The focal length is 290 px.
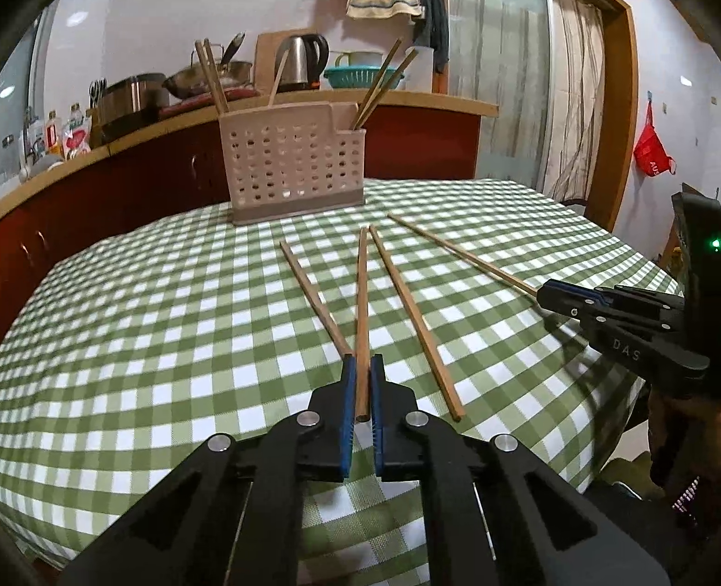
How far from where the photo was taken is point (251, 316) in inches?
7.85

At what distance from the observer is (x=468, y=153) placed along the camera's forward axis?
26.42 inches

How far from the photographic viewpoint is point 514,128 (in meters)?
1.308

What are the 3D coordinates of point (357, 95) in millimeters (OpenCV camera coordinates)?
(-8, -467, 556)

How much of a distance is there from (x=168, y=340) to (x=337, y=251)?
17.5 centimetres

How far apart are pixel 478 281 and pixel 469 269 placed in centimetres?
2.0

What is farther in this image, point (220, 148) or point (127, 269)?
point (220, 148)

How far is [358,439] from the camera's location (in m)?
0.126

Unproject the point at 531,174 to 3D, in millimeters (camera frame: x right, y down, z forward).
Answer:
(1071, -749, 1448)

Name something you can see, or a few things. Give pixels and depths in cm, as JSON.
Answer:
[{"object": "darker chopstick", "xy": [362, 295], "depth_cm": 20.2}, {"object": "holder", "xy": [294, 161], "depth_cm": 31.6}]

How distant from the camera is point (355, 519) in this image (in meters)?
0.092

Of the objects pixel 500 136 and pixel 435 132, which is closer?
pixel 435 132

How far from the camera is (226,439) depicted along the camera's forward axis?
65 millimetres

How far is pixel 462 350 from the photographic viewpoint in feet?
0.565

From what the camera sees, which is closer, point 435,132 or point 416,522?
point 416,522

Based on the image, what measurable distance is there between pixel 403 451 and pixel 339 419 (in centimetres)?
2.2

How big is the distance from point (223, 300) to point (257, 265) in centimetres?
5.5

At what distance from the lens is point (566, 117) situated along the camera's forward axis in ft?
3.999
